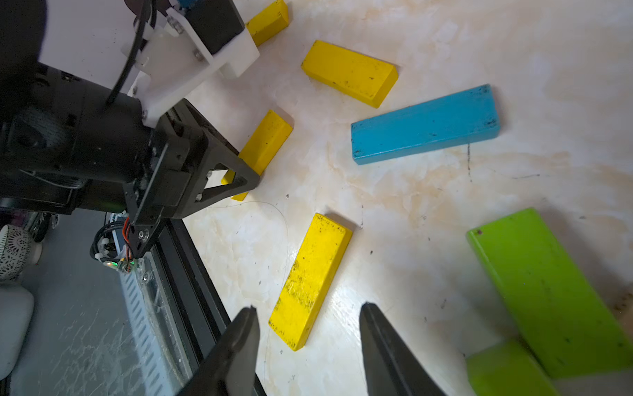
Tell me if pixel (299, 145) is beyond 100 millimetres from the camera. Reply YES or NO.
YES
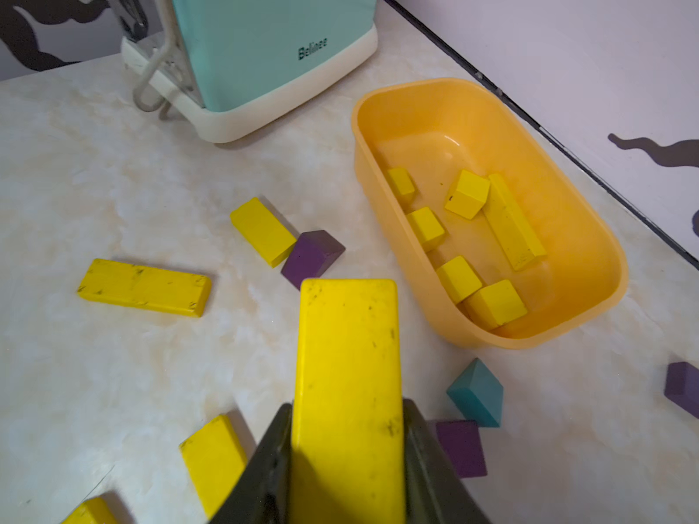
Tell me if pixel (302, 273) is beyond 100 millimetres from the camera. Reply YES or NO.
YES
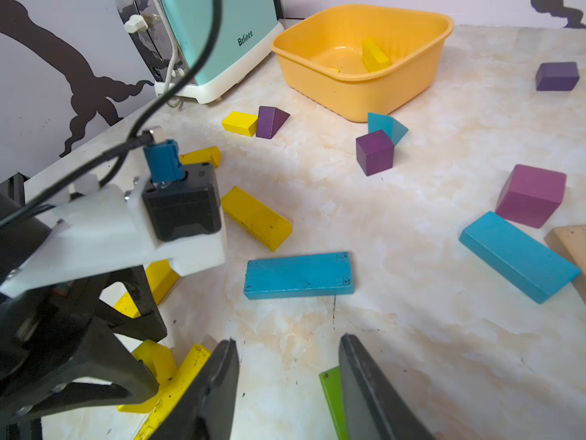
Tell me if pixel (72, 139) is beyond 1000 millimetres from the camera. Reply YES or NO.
NO
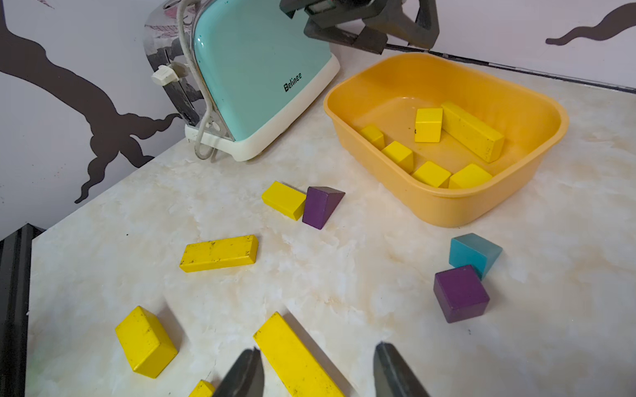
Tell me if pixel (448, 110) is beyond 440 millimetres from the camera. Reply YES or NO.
NO
